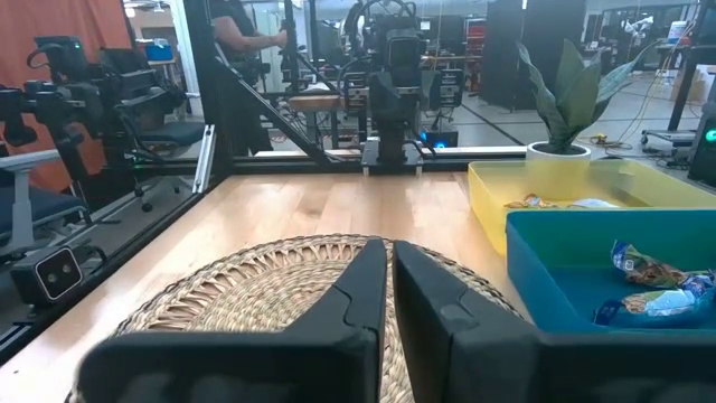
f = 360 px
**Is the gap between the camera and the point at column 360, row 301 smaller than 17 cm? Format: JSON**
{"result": true}

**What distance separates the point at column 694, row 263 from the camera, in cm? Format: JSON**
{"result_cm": 40}

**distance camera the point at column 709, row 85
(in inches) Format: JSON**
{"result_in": 132}

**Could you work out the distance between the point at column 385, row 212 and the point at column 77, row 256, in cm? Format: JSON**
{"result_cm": 41}

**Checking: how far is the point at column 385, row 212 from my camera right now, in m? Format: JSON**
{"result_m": 0.58}

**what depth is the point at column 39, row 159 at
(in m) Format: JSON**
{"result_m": 1.45}

